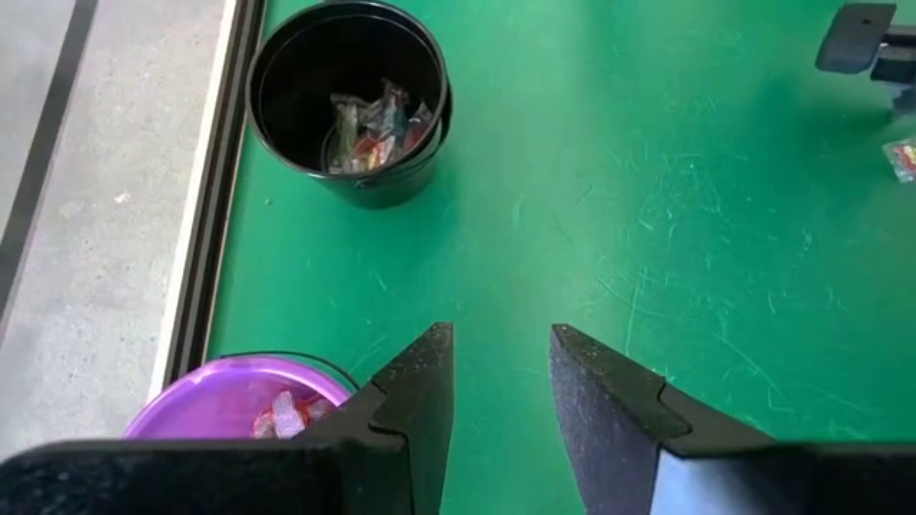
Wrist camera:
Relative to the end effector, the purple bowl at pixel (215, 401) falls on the left.
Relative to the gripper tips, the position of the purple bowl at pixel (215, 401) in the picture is lower.
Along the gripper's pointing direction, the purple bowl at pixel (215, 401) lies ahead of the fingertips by 5.9 in.
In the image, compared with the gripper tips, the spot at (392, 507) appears lower.
